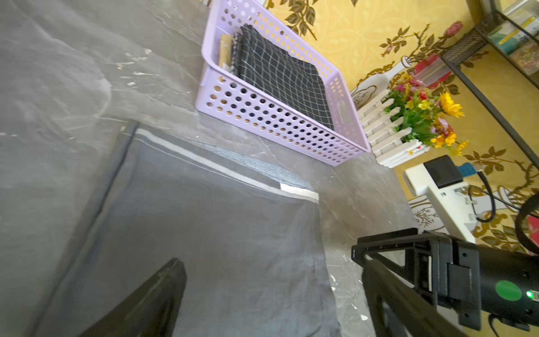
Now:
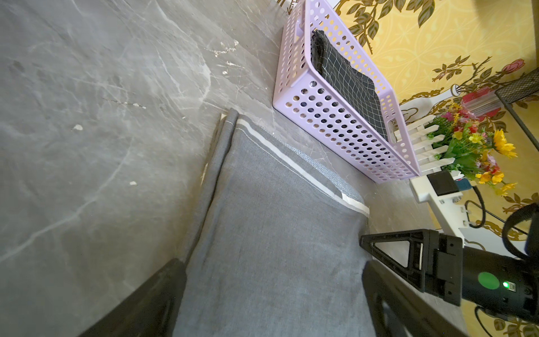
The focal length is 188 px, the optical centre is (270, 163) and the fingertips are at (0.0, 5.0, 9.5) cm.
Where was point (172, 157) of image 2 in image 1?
[53, 181]
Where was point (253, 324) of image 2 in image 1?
out of view
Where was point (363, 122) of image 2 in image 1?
[289, 109]
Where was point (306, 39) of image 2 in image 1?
[207, 36]
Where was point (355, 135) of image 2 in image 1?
[288, 123]
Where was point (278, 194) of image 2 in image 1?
[195, 198]
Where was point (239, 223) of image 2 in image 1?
[137, 236]
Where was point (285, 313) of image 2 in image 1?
[198, 320]
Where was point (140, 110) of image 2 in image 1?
[8, 139]
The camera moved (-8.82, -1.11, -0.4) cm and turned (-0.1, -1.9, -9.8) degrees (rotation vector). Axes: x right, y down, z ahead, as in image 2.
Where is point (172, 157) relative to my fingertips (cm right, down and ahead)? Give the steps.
In image 1: (53, 181)
Lens distortion: small
With the camera's turn undone = (53, 181) rotated by (0.1, 1.9, 9.8) degrees = (67, 145)
Parallax in x = 67 - 172 = -105 px
Pixels from centre = 67 - 270 = -203 px
Depth = (focal length * move right - pixels from centre * move ahead) / parallax = (188 * (-8.82) - (-203) * (-0.4)) / (-105) = (-1658.16 - 81.2) / (-105) = -1739.36 / (-105) = 16.6 cm
Right of the camera = (x - centre x) * depth / focal length = (172 - 270) * 16.6 / 188 = -8.7 cm
Down from the camera = (y - centre y) * depth / focal length = (157 - 163) * 16.6 / 188 = -0.5 cm
Offset = (right, down, depth) - fingertips = (-8.7, -0.5, 16.6) - (0.0, 5.0, 9.5) = (-8.7, -5.5, 7.1) cm
Between the fingers? no
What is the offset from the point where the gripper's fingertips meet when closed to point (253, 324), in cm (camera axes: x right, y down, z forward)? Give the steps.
In image 1: out of view, so can't triangulate
Estimated depth: about 15.0 cm
Right of the camera: about -1.4 cm
Down from the camera: about 12.1 cm
Offset = (right, down, depth) - fingertips = (-1.4, 12.1, 15.0) - (0.0, 5.0, 9.5) = (-1.4, 7.1, 5.5) cm
Between the fingers? no
